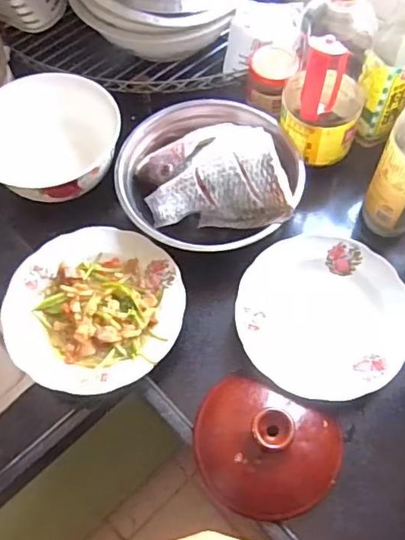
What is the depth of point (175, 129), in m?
0.621
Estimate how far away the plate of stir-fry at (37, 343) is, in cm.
60.0
